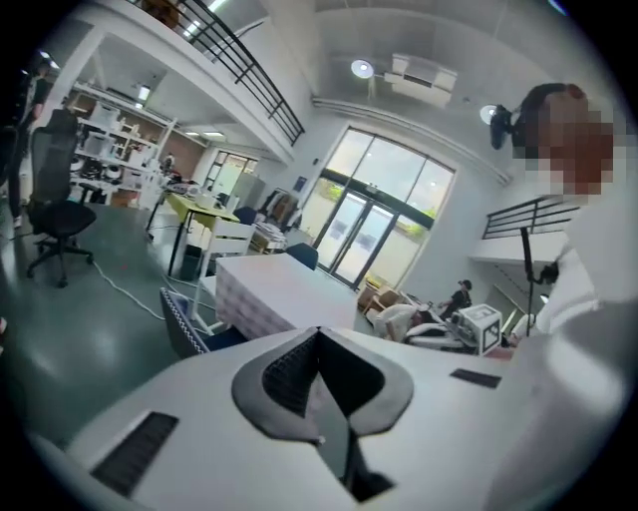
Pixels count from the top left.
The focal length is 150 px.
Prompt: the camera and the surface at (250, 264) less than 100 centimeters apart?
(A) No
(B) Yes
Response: (B)

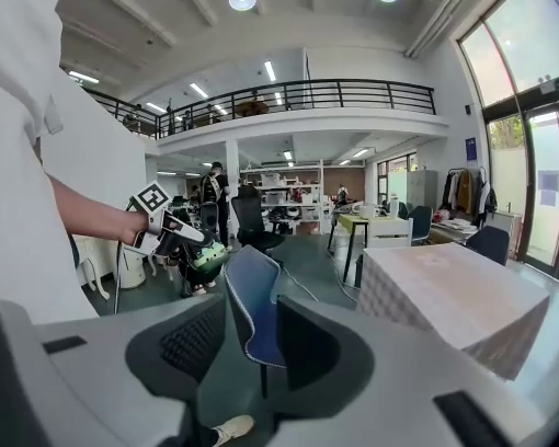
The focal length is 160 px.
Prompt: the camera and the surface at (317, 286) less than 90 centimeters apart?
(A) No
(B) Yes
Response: (A)

